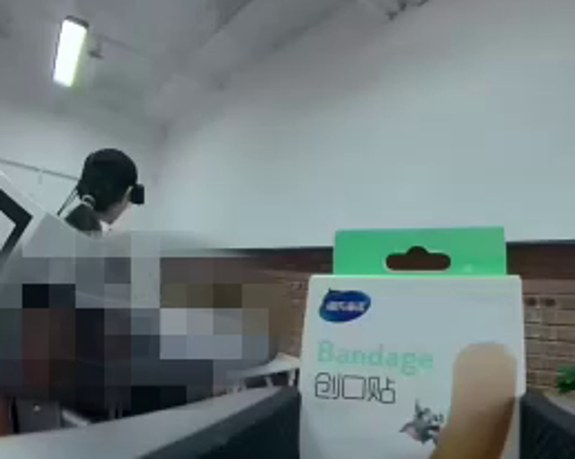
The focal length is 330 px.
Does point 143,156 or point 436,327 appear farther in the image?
point 143,156

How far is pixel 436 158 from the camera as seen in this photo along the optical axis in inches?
52.42

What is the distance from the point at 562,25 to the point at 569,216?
0.838 meters

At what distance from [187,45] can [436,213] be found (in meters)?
2.733

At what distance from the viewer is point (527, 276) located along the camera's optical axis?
1.048m

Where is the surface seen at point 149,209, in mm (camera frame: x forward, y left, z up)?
(4335, 1699, 239)

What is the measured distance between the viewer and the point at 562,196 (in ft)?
2.875

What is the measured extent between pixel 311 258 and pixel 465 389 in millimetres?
1995

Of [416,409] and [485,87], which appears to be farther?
[485,87]

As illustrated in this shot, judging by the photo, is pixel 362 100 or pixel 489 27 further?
pixel 362 100

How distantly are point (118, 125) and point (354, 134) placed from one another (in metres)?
3.499

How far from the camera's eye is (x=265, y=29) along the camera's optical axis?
2.573 metres

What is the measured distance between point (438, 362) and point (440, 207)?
1.327 meters

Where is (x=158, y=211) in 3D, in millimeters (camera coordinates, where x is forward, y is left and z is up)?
(4202, 1537, 206)

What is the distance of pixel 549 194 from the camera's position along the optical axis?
36.04 inches

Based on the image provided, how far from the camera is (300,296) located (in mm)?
2094

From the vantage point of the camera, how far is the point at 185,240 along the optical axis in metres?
3.365

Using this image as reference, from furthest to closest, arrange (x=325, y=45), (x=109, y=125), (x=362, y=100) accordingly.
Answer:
1. (x=109, y=125)
2. (x=325, y=45)
3. (x=362, y=100)

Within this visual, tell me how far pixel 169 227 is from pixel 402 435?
392.3cm

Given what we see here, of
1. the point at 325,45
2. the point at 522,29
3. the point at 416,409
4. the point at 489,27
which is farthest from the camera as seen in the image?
the point at 325,45

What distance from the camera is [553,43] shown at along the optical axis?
955 mm

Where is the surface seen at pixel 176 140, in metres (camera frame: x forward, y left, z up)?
(4.218, 1.368, 1.048)

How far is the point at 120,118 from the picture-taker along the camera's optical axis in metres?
4.191
